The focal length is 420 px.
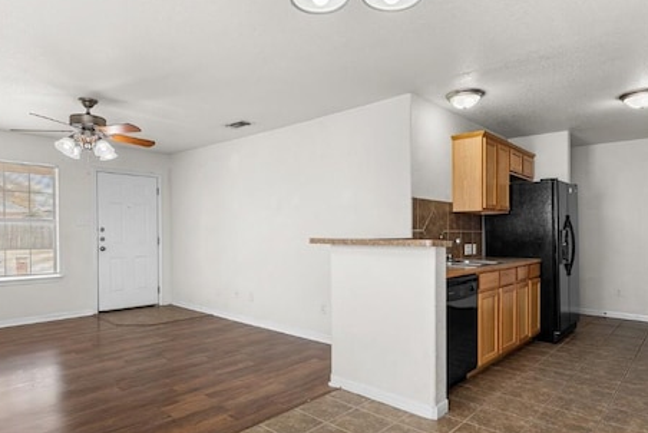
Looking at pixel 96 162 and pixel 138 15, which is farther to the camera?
pixel 96 162

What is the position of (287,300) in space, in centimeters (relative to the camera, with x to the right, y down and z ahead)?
(-45, 102, 501)

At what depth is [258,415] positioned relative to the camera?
2.73 meters

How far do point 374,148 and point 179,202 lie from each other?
3.82 metres

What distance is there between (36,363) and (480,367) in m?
3.99

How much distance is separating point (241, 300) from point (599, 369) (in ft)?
13.1

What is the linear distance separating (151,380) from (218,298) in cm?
267

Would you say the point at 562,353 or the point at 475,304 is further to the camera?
the point at 562,353

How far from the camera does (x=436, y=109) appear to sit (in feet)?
14.3

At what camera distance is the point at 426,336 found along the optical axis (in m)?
2.79

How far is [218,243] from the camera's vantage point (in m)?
6.02

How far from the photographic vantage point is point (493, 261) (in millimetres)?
4386

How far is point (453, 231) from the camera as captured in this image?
466 cm

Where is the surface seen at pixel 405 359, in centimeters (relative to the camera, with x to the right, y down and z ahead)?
(55, 99, 289)

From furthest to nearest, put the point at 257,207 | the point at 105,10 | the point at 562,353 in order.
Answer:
the point at 257,207 → the point at 562,353 → the point at 105,10

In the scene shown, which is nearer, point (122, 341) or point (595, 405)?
point (595, 405)

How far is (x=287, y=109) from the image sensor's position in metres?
4.47

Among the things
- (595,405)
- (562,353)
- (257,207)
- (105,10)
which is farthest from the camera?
(257,207)

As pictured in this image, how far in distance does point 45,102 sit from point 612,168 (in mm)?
7086

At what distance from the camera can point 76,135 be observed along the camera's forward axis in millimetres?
3882

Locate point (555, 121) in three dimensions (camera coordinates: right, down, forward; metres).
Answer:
(2.62, -1.07, 5.02)

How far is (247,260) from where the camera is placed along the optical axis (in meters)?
5.57

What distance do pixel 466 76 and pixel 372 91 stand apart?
802 mm
